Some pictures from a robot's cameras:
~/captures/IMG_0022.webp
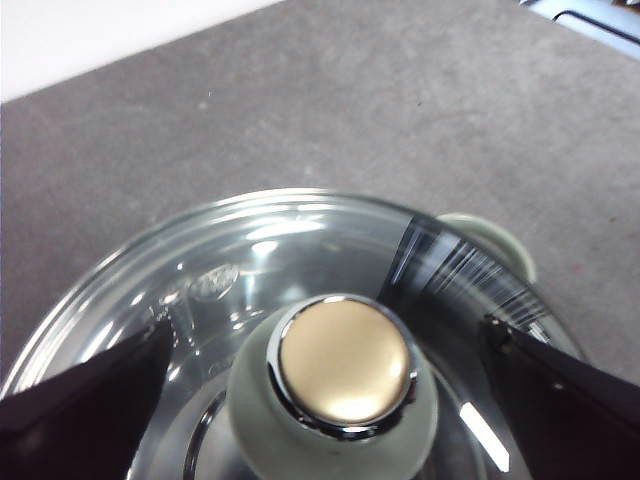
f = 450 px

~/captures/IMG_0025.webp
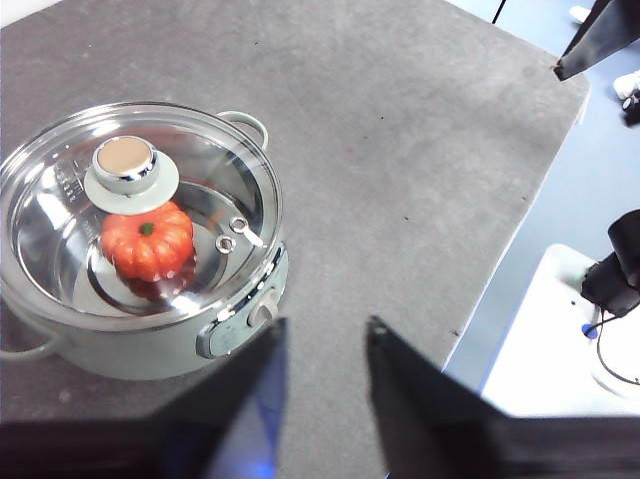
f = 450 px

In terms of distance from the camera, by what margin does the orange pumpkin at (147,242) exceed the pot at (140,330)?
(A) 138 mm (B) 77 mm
B
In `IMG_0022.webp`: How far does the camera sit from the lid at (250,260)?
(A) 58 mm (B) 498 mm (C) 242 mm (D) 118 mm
C
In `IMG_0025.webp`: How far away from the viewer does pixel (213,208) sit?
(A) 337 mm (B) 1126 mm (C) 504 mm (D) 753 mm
C
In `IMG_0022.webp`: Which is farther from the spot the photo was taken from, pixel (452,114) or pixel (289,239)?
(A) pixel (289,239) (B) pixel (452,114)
B
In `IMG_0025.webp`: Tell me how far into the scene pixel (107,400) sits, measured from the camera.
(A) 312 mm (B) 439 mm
B
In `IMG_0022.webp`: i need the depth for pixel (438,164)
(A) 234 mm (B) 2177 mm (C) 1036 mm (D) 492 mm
D
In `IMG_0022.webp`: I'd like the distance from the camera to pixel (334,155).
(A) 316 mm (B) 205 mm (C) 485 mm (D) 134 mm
C
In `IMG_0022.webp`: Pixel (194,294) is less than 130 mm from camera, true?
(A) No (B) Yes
A
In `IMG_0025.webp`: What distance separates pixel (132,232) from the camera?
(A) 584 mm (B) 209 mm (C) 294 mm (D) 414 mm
D
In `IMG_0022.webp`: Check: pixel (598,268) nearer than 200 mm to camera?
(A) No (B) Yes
A
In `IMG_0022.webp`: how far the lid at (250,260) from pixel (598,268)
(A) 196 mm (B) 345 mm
B
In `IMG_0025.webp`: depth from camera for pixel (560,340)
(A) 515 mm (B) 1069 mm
A
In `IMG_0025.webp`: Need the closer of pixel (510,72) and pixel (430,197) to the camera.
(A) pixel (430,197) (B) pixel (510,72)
A
